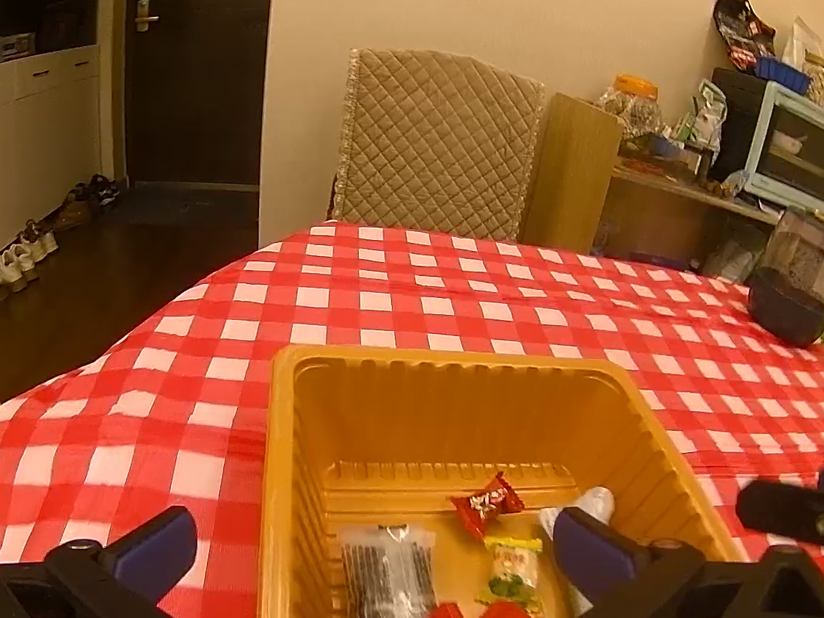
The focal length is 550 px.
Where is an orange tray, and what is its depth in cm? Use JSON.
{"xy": [376, 435], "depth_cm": 32.1}
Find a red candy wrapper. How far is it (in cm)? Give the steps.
Position in the image: (498, 498)
Edges: (461, 522), (510, 486)
Size in the image = sqrt((510 - 461)**2 + (522 - 486)**2) = 61 px
Real size ~ 3.5 cm
Distance = focal length * real size / size in the image = 550 * 3.5 / 61 = 31.6 cm
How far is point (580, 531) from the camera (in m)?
0.120
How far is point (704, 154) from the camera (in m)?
1.019
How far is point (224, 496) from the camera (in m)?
0.290
